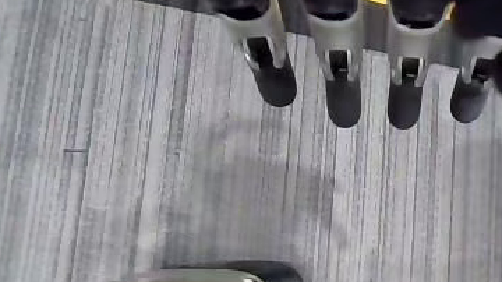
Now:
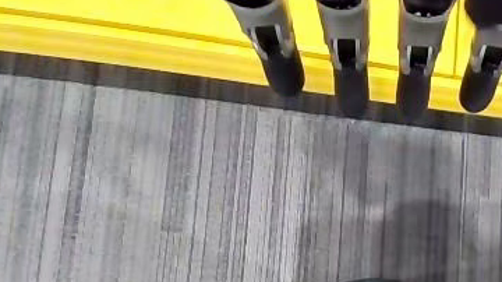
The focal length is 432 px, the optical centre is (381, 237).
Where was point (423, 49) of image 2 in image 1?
on the gripper
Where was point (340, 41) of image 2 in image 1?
on the gripper
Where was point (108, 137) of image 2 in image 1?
[207, 61]
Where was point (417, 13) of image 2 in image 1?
on the gripper
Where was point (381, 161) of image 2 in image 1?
hidden
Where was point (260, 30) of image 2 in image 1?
on the gripper
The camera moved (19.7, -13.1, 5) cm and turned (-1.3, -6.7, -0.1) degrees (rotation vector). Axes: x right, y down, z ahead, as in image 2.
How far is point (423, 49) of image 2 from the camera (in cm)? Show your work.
Match in image 1: it moves with the camera, so can't triangulate
Estimated depth ≈ 15.0 cm
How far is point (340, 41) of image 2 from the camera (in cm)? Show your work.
Match in image 1: it moves with the camera, so can't triangulate
Estimated depth ≈ 14.6 cm
